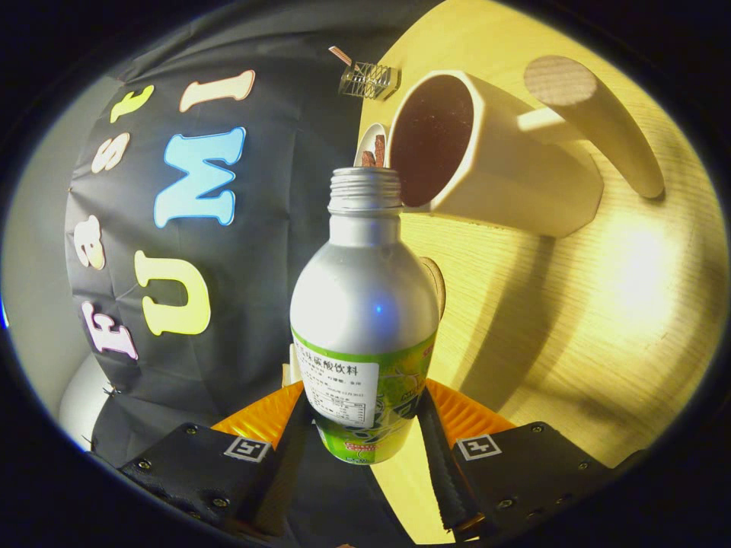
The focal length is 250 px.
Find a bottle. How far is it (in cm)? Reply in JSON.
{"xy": [363, 297], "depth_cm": 8.3}
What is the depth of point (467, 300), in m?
0.240
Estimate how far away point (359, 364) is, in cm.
8.6
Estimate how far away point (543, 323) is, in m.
0.152
